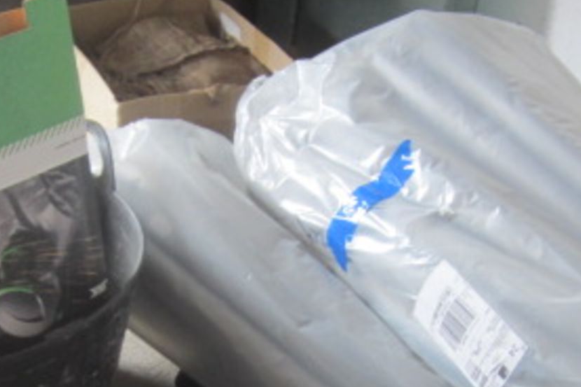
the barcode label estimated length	0.13 m
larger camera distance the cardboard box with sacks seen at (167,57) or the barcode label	The cardboard box with sacks
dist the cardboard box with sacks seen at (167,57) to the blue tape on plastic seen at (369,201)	0.81 m
